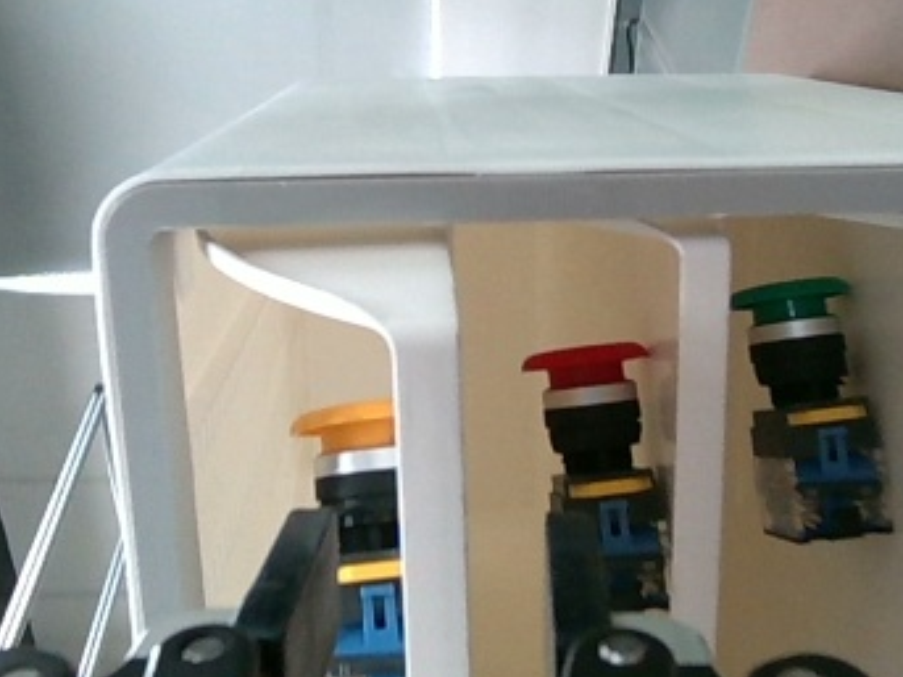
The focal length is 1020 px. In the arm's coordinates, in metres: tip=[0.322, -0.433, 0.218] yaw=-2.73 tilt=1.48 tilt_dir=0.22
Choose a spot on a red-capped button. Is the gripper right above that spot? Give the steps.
Red-capped button: at (585, 364)
Spot straight below the gripper: right of the image
Offset right in the image ~ -0.132 m
Offset up in the image ~ 0.033 m
Image right, in the arm's axes = (cos(yaw), sin(yaw)) = (cos(-2.73), sin(-2.73)) = (-0.916, -0.400)
Image up, in the arm's axes = (-sin(yaw), cos(yaw)) = (0.400, -0.916)
Move = offset right * image right + offset up * image up = -0.132 * (-0.916, -0.400) + 0.033 * (0.400, -0.916) = (0.134, 0.023) m
Target = tip + move = (0.322, -0.433) + (0.134, 0.023) = (0.456, -0.410) m
Distance to move = sqrt(0.134**2 + 0.023**2) = 0.136 m
Lined up (within 0.02 m)? 0.136 >= 0.02, so no
